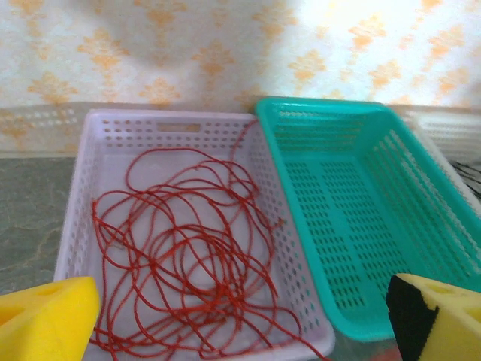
> How far is the lilac basket near (83, 218) laterally from where the fingertips are (mm)? Roughly is fine. Return JSON. Use signs: + is left.
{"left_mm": 182}
> How far is the lilac basket near (83, 218) in front of your fingers, counting only the direction they point (mm)? Roughly is fine. Return JSON.
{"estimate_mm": 216}
